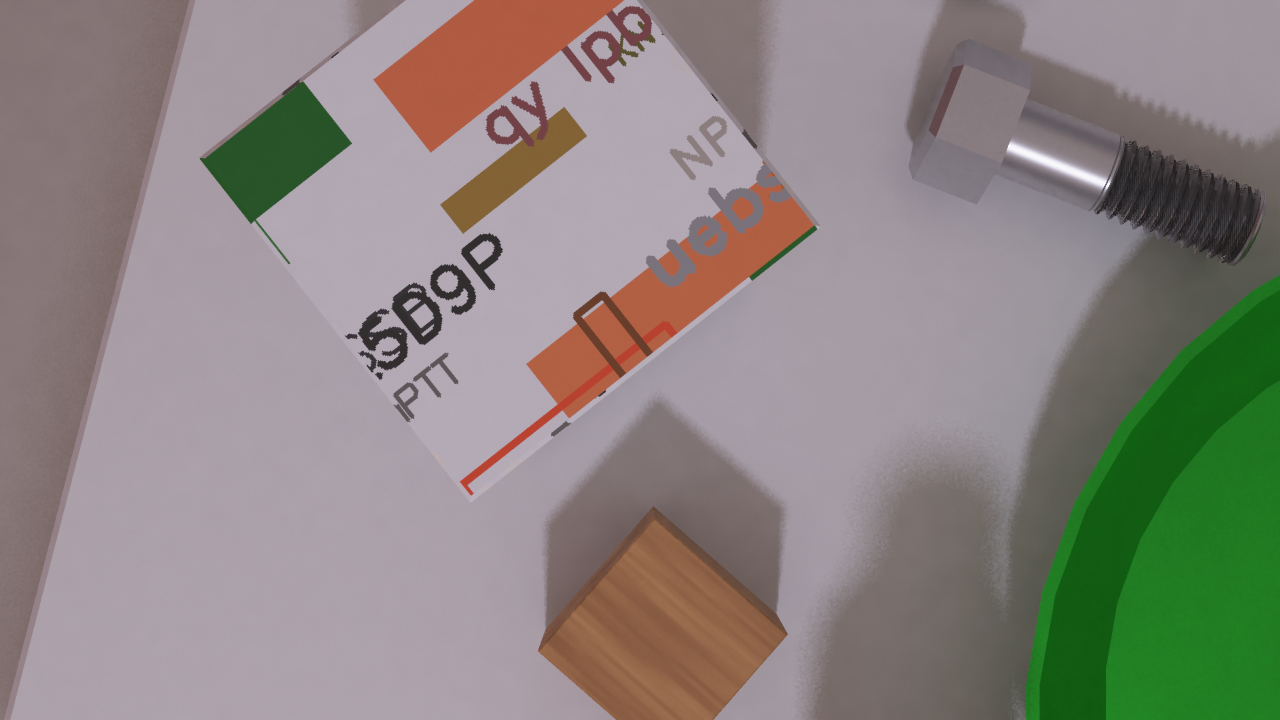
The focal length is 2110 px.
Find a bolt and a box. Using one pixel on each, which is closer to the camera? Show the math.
Bolt: pixel (1070, 159), depth: about 49.1 cm
Box: pixel (508, 210), depth: about 32.3 cm
Compare the depths: 32.3 < 49.1
Answer: box
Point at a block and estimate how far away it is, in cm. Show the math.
Pixel: (661, 629)
Edge pixels: (593, 576), (731, 697)
Apparent span = sqrt((731 - 593)^2 + (697 - 576)^2) = 184 px
Real span: about 4.2 cm
Depth = focal length * real span / apparent span = 2110 * 4.2 / 184 = 48.2 cm
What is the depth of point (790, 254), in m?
0.517
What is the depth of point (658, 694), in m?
0.476
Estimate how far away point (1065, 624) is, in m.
0.480
